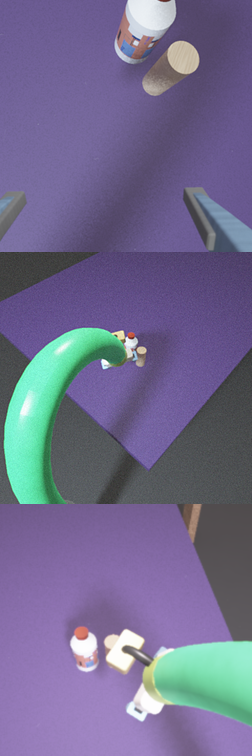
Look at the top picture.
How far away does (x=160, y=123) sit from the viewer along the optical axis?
28.6cm

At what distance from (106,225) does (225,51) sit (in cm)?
34.8

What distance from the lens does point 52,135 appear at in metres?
0.245

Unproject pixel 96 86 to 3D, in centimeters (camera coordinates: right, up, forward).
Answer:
(-4.4, 5.9, 26.9)

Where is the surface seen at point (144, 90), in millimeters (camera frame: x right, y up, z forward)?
(28, 56, 287)

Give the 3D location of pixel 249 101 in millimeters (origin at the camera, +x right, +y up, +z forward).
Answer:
(218, 43, 333)

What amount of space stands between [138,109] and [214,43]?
0.621 ft

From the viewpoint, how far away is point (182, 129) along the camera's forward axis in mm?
294

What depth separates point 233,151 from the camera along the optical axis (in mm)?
312

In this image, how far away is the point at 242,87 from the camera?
33.4cm

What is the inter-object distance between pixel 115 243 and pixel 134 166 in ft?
0.345

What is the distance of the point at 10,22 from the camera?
25.0 cm

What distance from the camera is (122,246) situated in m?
0.250

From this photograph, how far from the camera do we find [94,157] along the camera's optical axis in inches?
10.05

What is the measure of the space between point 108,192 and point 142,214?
0.189 feet

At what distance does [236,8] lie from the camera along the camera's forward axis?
13.95 inches

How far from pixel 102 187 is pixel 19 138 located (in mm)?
127
